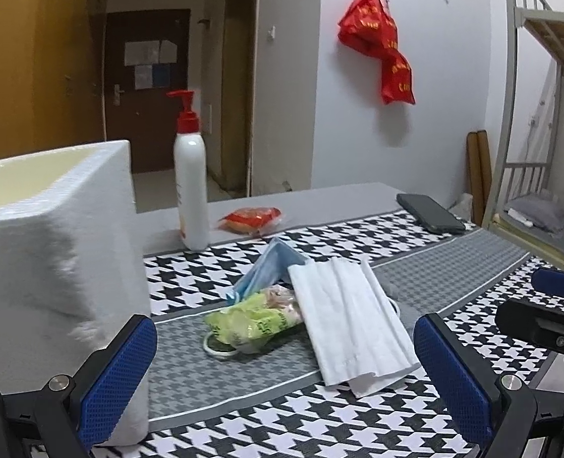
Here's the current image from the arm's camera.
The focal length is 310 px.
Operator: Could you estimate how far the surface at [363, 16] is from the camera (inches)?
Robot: It's about 45.8 in away.
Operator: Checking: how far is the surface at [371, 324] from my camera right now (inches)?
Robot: It's about 9.2 in away.
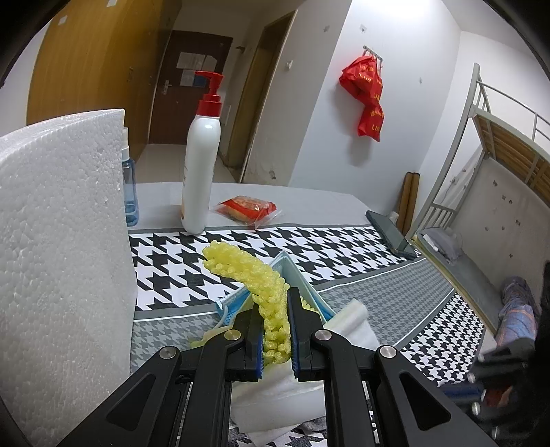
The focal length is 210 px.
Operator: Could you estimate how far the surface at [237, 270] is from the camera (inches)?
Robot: It's about 3.7 in away.
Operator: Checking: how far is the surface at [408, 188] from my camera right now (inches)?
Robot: It's about 75.5 in away.
